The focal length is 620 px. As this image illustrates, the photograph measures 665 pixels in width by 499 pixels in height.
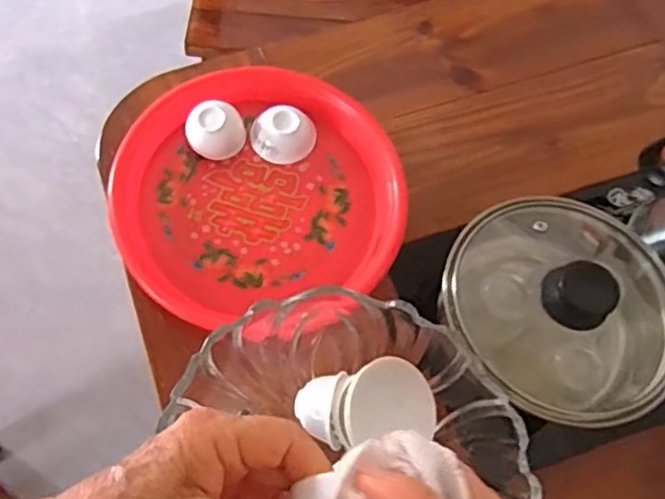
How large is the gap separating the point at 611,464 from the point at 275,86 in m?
0.42

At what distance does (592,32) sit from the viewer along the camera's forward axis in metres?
0.68

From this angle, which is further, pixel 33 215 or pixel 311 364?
pixel 33 215

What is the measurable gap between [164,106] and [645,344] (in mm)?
449

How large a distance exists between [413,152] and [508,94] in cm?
11.9

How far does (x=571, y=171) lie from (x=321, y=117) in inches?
9.35

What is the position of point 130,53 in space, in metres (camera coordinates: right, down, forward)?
(-0.506, -0.489, 1.465)

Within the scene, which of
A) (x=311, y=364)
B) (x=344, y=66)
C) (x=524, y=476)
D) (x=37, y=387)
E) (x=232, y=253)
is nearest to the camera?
(x=524, y=476)

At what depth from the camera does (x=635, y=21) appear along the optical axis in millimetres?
693

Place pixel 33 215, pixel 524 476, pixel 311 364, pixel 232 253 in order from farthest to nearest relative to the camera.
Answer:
1. pixel 33 215
2. pixel 232 253
3. pixel 311 364
4. pixel 524 476

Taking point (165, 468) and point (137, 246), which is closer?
point (165, 468)

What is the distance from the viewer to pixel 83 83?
1412 millimetres

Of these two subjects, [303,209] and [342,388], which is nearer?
[342,388]

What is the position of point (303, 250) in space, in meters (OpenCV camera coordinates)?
(-0.029, 0.000, 0.557)

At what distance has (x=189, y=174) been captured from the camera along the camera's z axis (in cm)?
56.9

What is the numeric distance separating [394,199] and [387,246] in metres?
0.04

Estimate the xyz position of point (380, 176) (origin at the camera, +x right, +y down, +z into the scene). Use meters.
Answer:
(0.039, -0.068, 0.579)

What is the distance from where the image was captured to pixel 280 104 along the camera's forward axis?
0.60 meters

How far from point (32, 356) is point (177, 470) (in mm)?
1065

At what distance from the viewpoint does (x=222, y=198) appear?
565 mm

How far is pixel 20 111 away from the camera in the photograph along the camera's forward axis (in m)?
1.37

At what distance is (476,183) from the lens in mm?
602

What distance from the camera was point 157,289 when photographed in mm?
521
